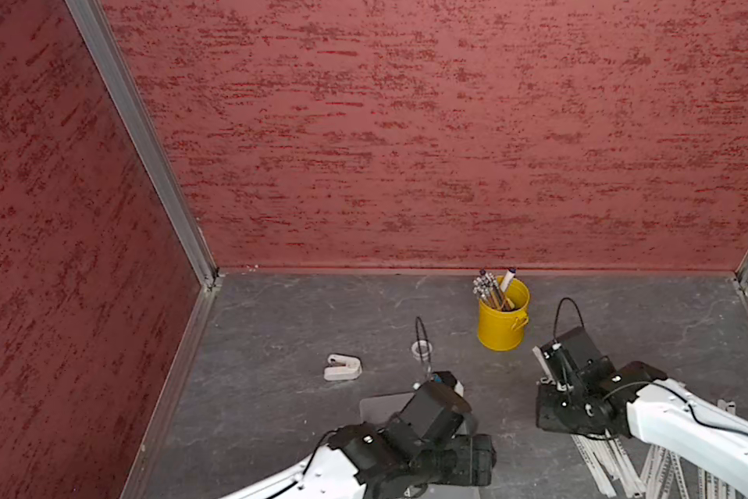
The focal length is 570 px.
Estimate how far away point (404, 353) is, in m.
1.097
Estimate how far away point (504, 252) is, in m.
1.235
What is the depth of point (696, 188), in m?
1.106
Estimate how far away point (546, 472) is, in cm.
94.2
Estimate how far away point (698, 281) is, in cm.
122.2
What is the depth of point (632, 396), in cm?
62.0
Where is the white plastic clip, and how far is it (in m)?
(340, 366), 1.057 m
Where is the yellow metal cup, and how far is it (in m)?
(500, 329), 1.053 m
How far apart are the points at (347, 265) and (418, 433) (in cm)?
72.0
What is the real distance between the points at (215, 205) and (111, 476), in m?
0.539
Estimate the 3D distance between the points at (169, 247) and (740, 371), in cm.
114.3
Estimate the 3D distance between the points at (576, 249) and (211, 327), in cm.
77.8
